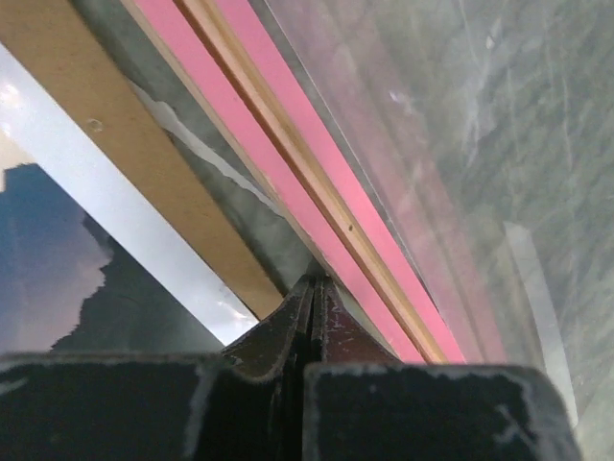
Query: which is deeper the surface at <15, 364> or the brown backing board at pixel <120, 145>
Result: the brown backing board at pixel <120, 145>
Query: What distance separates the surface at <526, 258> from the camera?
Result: 6 inches
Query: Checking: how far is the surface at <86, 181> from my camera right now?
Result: 5 inches
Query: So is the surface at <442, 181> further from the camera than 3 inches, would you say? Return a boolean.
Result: true
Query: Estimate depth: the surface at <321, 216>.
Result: 5 inches
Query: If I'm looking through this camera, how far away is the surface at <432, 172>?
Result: 6 inches
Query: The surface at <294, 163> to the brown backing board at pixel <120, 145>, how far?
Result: 2 inches
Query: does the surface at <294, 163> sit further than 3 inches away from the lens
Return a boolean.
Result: true
